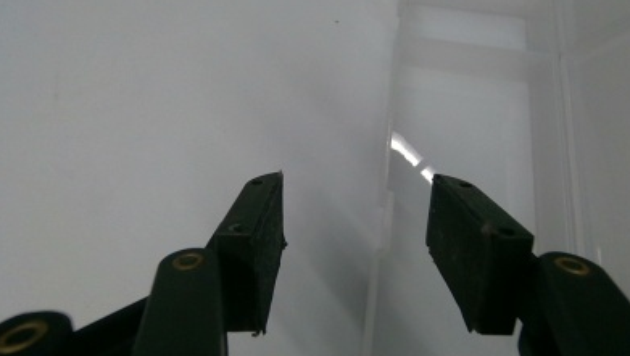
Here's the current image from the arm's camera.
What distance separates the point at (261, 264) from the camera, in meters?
The camera is 0.076 meters from the point at (261, 264).
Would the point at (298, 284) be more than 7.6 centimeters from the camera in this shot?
Yes
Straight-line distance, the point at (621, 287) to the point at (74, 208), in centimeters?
I'd say 22.9 centimeters.
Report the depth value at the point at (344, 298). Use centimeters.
Depth: 13.8 centimeters.
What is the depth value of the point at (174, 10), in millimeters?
The point at (174, 10) sits about 188 millimeters away.
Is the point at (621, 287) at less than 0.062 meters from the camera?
No
